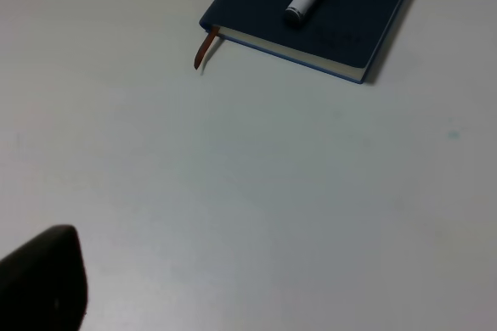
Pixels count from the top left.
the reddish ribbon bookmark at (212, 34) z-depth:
44.0 centimetres
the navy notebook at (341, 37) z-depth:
42.1 centimetres
